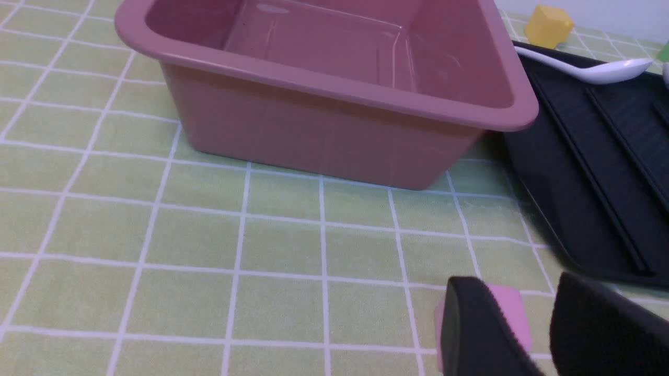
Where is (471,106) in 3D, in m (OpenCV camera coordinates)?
(0.070, -0.045, 0.246)

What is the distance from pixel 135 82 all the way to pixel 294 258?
18.4 centimetres

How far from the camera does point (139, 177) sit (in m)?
0.28

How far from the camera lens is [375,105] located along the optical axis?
0.772 ft

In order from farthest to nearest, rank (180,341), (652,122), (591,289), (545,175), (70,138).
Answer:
(652,122) > (545,175) > (70,138) > (180,341) > (591,289)

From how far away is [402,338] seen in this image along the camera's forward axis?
0.24 m

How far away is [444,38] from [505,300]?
0.24 meters

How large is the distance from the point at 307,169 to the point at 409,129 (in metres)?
0.08

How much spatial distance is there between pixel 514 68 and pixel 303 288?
0.18m

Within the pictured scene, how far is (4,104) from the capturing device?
297 millimetres

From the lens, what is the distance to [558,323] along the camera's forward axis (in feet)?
0.36

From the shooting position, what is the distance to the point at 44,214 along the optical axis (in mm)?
247

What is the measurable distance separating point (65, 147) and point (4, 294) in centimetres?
10.1

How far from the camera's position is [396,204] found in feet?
1.01

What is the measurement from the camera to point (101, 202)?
260 millimetres

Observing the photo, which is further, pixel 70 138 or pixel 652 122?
pixel 652 122

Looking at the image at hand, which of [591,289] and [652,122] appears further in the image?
[652,122]

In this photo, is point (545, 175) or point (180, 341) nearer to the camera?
point (180, 341)

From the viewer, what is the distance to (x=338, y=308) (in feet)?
0.80

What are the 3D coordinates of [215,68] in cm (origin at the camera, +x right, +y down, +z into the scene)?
(-5.7, -5.9, 22.3)

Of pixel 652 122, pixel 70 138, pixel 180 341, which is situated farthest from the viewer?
pixel 652 122

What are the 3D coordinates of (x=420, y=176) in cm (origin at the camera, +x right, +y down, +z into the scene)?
(5.4, -1.1, 30.4)

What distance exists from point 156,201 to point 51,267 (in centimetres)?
6.1
